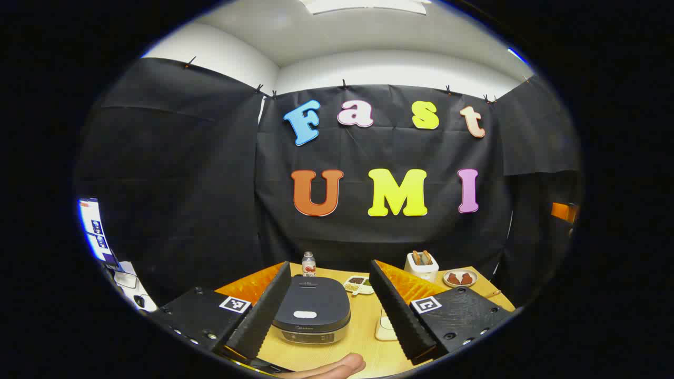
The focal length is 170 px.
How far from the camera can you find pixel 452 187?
80.3 cm

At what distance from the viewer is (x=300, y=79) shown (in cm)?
149.0

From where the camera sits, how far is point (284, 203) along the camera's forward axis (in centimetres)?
97.1

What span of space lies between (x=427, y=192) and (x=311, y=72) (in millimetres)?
1870

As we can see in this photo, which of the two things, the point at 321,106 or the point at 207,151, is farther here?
the point at 321,106

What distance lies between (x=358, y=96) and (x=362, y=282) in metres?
1.228

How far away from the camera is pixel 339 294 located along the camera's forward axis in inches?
14.50

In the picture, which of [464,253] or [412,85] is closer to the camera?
[464,253]

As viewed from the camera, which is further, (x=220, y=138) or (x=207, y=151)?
(x=220, y=138)

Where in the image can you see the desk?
(363, 342)

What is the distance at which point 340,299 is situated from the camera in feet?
1.127

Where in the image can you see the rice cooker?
[311, 310]

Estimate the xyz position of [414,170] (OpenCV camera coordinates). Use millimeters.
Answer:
(445, -131, 875)

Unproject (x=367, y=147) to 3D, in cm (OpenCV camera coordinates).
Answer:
(18.0, -28.7, 92.2)

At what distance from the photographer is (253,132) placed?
3.107ft

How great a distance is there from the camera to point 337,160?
3.102 ft

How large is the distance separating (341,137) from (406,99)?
53.6 cm

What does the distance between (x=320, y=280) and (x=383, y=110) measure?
3.466 ft

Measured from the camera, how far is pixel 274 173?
3.209 ft
